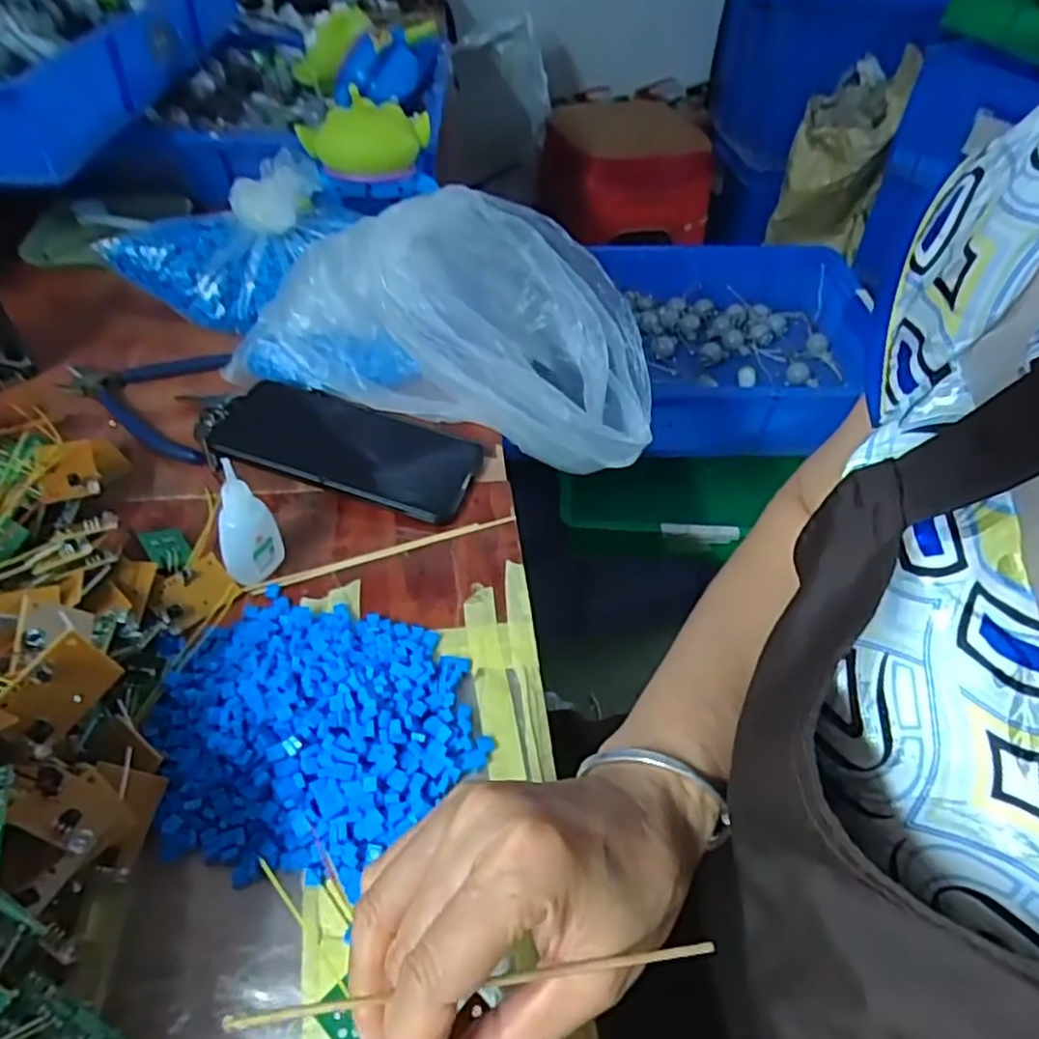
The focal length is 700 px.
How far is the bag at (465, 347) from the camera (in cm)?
50.7
